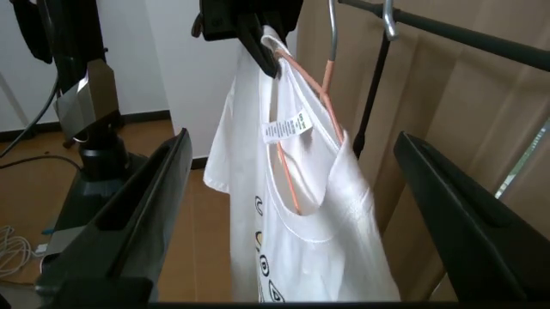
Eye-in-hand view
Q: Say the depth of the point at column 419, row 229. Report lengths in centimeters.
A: About 90.2 centimeters
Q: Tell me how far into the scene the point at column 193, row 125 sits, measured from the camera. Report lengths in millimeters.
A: About 1820 millimeters
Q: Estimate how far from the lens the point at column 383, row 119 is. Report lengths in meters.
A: About 1.015 meters
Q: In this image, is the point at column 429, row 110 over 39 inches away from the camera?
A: No
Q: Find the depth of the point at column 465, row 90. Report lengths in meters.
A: About 0.661 meters
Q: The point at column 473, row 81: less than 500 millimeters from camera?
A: No
